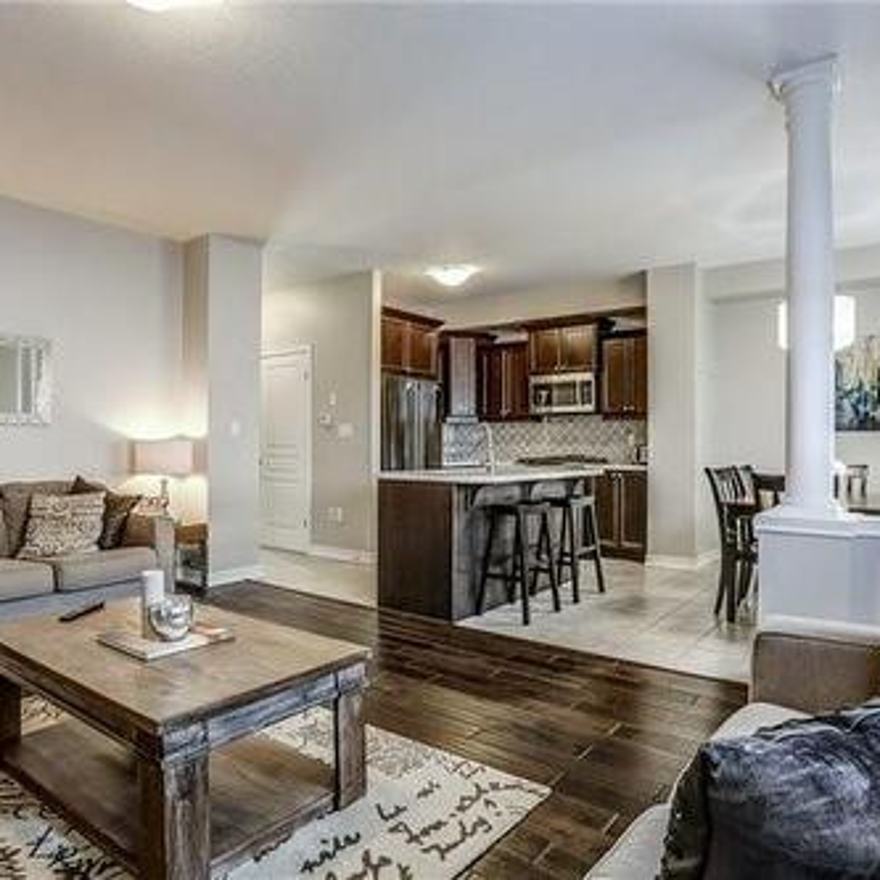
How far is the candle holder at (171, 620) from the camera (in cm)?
220.5
